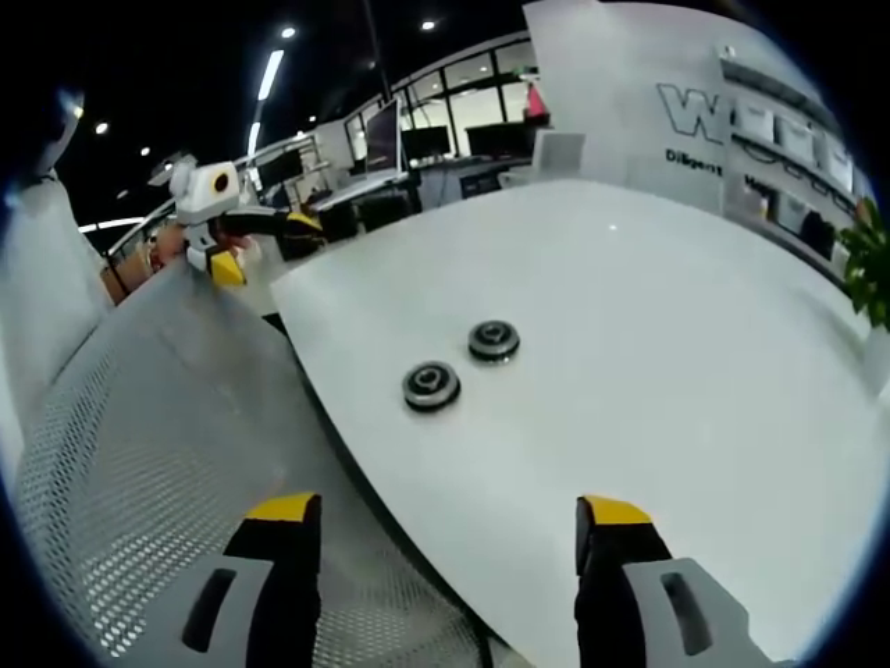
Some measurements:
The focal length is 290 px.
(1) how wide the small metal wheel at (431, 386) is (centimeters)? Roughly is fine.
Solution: 4 cm
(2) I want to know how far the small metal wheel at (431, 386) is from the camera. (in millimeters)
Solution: 213 mm
